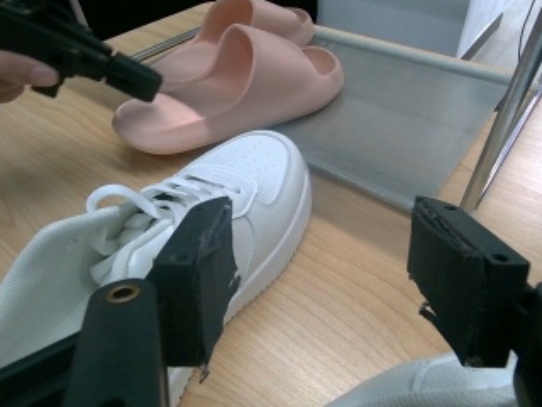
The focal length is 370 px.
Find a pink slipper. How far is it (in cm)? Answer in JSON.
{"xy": [271, 80], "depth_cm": 35.9}
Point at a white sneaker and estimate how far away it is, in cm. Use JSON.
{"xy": [97, 248], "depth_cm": 18.8}
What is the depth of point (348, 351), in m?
0.221
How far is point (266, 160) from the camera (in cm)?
26.0
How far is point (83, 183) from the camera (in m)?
0.341
